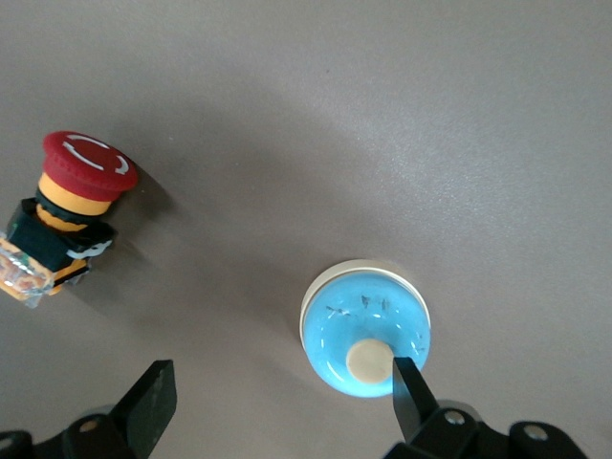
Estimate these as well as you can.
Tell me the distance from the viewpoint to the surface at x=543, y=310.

19 cm

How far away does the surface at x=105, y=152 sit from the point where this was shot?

17 cm

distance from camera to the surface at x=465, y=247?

18 cm

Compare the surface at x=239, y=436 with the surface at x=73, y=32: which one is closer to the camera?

the surface at x=73, y=32

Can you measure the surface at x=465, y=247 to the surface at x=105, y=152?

18 cm

